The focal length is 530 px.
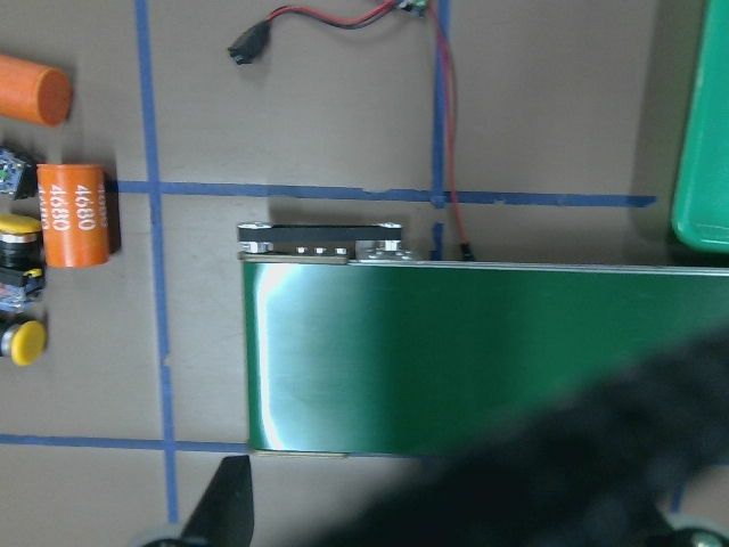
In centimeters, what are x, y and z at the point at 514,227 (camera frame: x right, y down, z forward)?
(12.5, -4.1, 44.9)

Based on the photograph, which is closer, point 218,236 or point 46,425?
point 218,236

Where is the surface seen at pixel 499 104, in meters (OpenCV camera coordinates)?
(0.107, -0.139, 0.430)

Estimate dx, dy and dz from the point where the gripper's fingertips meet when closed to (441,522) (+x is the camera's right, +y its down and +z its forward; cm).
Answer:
(1.7, 4.2, 5.3)

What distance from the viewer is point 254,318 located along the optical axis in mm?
392

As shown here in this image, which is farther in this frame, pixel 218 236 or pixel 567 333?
pixel 218 236

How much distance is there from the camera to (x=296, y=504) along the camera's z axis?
1.656 feet

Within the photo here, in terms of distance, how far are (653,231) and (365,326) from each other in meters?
0.262

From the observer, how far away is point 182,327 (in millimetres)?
469

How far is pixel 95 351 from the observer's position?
1.557ft

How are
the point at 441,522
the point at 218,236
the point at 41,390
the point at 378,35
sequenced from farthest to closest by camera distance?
1. the point at 41,390
2. the point at 218,236
3. the point at 378,35
4. the point at 441,522

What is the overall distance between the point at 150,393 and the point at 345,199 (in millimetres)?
251

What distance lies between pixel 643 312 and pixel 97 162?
450 mm

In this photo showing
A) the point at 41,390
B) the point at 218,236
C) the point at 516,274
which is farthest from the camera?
the point at 41,390

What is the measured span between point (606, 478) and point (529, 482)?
0.108m

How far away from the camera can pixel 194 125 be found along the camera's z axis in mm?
435

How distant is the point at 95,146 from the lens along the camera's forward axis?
440 millimetres

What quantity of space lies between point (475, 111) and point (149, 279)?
31.2 cm

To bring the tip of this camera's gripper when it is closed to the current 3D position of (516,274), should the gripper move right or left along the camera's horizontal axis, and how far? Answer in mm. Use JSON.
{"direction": "right", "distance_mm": 96}

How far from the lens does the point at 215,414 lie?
0.485 m

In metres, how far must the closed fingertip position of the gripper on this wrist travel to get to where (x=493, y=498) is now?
0.080

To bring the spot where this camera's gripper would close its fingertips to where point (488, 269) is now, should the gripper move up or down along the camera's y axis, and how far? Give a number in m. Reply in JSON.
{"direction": "up", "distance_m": 0.062}

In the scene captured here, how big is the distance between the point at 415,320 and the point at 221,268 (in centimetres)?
17.9

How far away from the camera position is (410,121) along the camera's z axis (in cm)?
43.2

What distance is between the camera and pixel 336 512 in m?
0.505

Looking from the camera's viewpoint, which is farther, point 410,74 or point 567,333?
point 410,74

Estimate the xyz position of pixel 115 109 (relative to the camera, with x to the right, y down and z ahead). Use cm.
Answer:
(-20.7, -13.6, 43.3)
